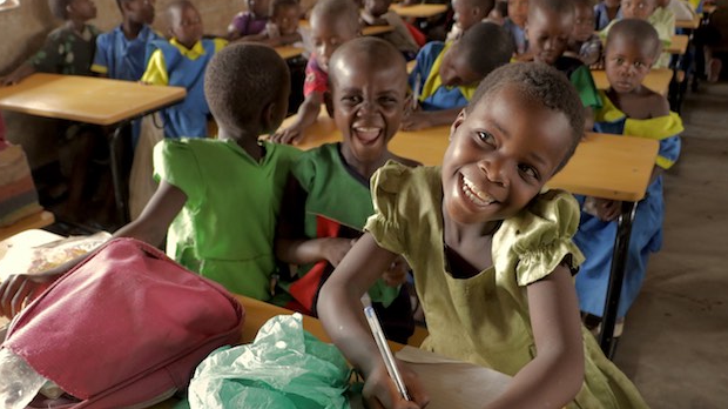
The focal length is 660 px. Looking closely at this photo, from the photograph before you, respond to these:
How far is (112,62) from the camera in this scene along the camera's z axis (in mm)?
3598

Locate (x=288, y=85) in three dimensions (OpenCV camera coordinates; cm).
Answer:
(-18, -28, 153)

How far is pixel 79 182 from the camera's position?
136 inches

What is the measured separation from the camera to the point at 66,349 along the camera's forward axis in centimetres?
82

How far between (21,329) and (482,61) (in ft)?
5.88

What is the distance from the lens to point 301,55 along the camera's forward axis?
13.4ft

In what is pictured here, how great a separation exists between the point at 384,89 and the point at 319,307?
65 cm

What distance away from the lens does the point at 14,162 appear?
7.03 ft

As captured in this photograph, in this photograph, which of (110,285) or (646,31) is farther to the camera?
(646,31)

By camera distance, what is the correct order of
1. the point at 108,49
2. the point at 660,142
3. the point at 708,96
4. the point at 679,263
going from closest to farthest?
the point at 660,142, the point at 679,263, the point at 108,49, the point at 708,96

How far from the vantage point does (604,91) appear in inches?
102

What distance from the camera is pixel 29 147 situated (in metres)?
3.70

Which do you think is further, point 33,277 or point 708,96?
point 708,96

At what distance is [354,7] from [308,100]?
1.62 ft

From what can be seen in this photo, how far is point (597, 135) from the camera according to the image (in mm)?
2245

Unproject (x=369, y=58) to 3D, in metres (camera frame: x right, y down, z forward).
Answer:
(0.01, -0.33, 1.50)

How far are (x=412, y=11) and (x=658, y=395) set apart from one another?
4.50 metres

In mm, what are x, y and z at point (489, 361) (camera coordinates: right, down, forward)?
(216, 271, 1141)

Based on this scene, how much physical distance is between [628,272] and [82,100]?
2.31 m

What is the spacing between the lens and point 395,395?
822 mm

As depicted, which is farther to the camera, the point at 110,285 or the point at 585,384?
the point at 585,384

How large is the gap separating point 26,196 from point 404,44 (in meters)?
3.04

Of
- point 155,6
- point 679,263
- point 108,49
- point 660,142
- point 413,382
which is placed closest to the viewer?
point 413,382
